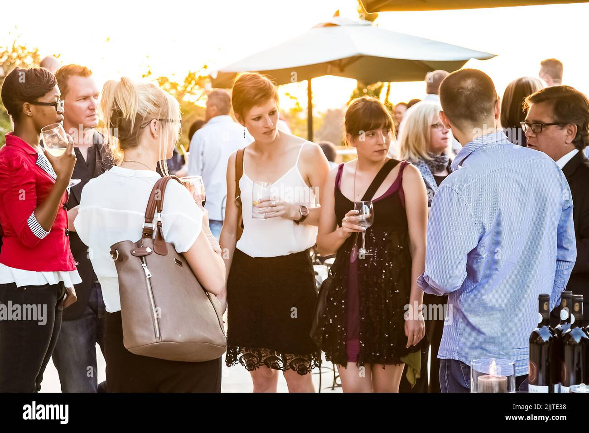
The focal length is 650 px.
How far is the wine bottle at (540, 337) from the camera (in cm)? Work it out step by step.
Edges: (544, 293), (540, 392)
Actual size: about 27.7 cm
Apparent size = sqrt((544 - 540)^2 + (392 - 293)^2) = 99 px
Distance from the camera = focal length * actual size / apparent size = 650 * 27.7 / 99 = 181.9 cm
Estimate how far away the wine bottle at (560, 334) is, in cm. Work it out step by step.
Edges: (569, 291), (554, 390)
Actual size: about 28.0 cm
Apparent size = sqrt((569 - 554)^2 + (390 - 291)^2) = 100 px
Distance from the camera = focal length * actual size / apparent size = 650 * 28.0 / 100 = 182.0 cm
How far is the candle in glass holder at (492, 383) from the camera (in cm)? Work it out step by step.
Edges: (477, 383), (508, 383)
Actual size: about 8.6 cm
Apparent size = 508 - 477 = 31 px
Distance from the camera = focal length * actual size / apparent size = 650 * 8.6 / 31 = 180.3 cm
